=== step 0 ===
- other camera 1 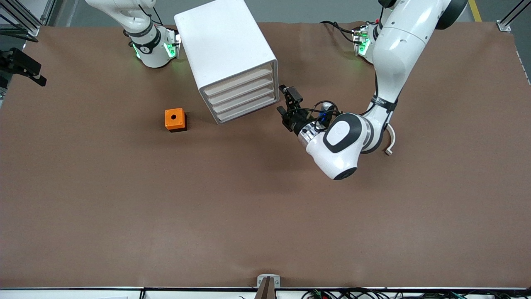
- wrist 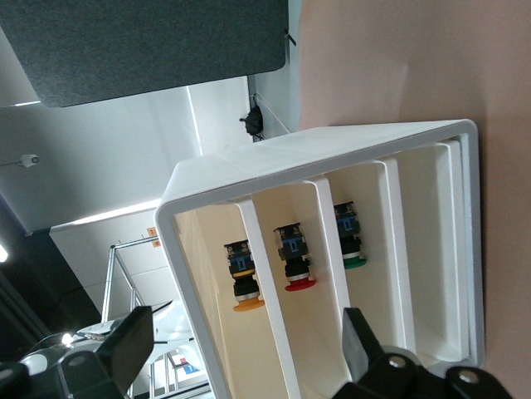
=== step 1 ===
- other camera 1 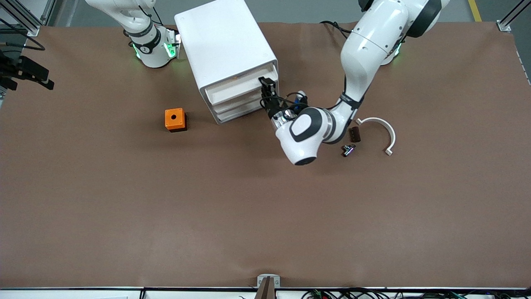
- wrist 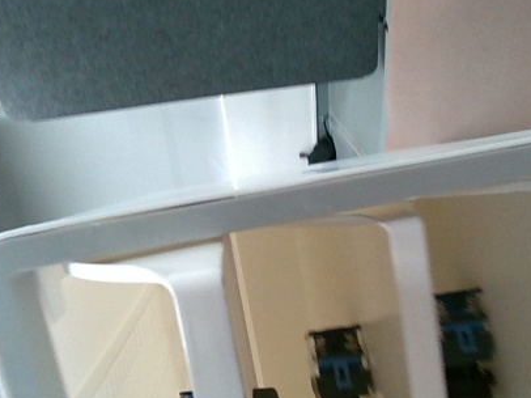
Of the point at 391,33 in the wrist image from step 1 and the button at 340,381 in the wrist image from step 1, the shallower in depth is the button at 340,381 in the wrist image from step 1.
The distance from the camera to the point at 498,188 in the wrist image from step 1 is 6.9 inches.
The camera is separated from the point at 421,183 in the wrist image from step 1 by 6.3 inches.
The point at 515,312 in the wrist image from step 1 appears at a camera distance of 9.3 inches.
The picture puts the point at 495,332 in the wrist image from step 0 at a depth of 13.2 inches.
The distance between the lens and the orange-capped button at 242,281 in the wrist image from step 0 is 14.3 inches.
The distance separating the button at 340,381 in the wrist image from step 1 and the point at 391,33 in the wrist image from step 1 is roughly 17.6 inches.
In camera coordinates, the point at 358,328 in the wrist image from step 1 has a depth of 11.0 inches.
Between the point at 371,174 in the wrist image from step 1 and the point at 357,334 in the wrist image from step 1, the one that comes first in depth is the point at 371,174 in the wrist image from step 1.
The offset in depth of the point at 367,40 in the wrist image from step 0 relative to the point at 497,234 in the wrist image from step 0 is 4.9 inches.
